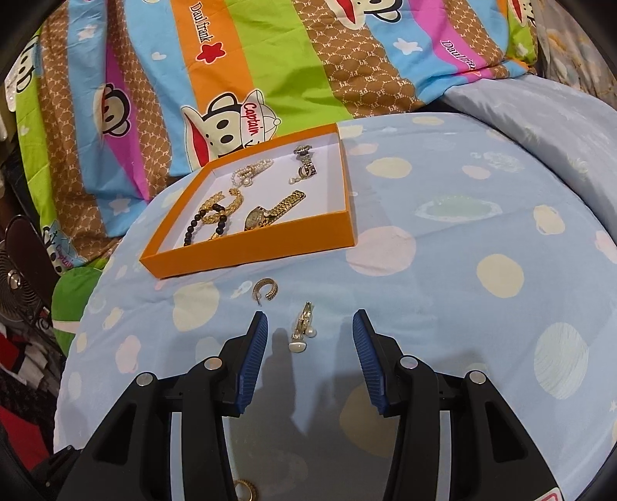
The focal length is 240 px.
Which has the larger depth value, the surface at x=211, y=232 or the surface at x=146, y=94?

the surface at x=146, y=94

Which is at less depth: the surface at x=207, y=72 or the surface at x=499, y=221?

the surface at x=499, y=221

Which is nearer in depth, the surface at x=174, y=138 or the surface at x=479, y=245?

the surface at x=479, y=245

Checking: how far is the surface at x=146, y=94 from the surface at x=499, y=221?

~74.1 cm

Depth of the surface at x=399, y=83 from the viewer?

~32.2 cm

